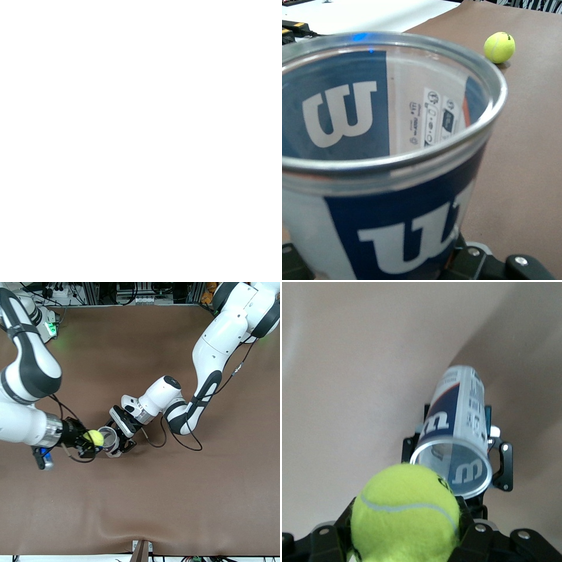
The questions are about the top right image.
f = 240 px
the can at 369,148 position wrt fingertips	11 millimetres to the left, 60 millimetres up, 2 millimetres back.
